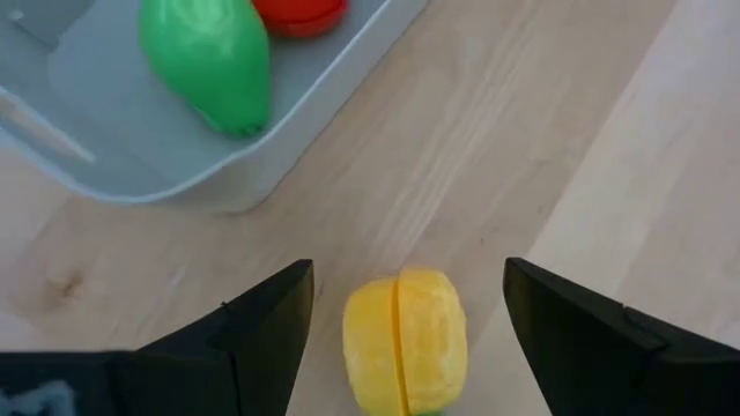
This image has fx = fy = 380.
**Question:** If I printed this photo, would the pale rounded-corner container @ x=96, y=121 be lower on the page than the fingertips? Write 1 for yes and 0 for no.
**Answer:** 0

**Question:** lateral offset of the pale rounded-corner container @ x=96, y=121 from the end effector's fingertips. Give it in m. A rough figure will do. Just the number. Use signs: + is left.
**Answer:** 0.14

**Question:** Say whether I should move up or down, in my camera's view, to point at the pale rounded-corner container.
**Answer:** up

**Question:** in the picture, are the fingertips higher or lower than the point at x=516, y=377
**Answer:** higher

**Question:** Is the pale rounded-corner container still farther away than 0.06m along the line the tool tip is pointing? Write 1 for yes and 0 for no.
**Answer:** 1

